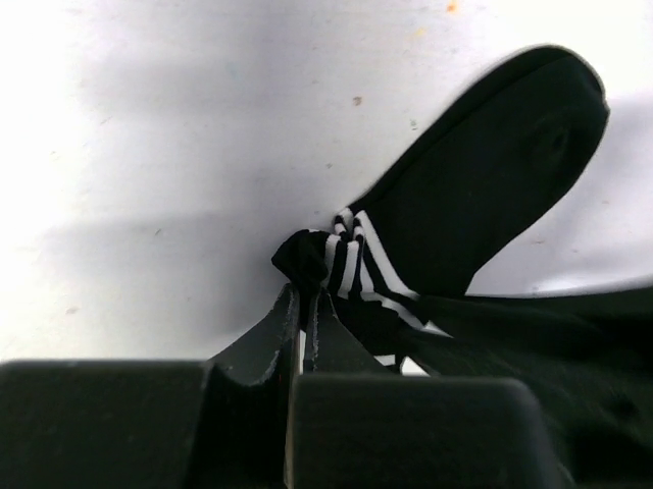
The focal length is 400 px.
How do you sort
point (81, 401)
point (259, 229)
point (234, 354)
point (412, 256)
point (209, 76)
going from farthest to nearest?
point (412, 256) → point (259, 229) → point (209, 76) → point (234, 354) → point (81, 401)

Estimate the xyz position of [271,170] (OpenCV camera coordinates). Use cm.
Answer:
(-1.7, -2.5, 13.0)

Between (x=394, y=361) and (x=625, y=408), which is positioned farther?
(x=394, y=361)

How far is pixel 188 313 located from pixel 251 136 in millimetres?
66

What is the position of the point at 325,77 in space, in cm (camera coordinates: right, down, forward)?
(0.0, -5.3, 12.3)

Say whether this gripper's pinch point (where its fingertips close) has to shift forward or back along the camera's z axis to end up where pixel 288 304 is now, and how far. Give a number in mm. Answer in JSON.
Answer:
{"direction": "back", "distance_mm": 30}

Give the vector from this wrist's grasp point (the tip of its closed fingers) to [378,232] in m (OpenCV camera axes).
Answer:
(0.027, -0.023, 0.008)

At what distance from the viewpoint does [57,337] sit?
0.125m

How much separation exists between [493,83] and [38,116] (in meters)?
0.149

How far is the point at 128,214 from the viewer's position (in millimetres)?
117

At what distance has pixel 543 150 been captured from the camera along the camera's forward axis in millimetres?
176

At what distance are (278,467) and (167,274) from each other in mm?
81

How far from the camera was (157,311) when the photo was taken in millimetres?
136

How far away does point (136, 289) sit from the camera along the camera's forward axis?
12.9 centimetres

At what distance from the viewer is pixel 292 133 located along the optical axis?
0.127m

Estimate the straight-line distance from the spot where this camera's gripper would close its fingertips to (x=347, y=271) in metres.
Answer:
0.018

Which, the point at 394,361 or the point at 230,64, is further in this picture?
the point at 394,361

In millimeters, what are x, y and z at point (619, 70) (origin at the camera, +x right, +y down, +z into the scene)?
(133, -80, 179)

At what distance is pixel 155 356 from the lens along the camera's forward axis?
144 mm

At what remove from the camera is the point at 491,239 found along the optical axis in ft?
0.620

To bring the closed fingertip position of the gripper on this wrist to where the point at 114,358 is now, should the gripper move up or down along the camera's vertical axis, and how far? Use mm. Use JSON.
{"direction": "down", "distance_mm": 21}

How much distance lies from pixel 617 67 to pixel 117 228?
215 millimetres

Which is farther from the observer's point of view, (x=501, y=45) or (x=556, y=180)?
(x=556, y=180)

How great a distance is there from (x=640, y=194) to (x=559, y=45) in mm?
133

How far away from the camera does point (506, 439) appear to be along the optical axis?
0.030 m

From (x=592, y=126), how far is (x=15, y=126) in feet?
0.726

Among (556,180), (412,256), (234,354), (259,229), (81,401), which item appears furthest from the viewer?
(556,180)
